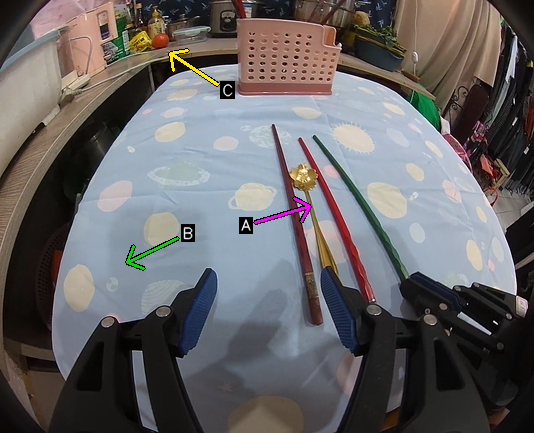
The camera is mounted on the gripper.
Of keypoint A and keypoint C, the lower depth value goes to keypoint A.
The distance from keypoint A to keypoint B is 17.1 cm.
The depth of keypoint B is 14.2 cm.
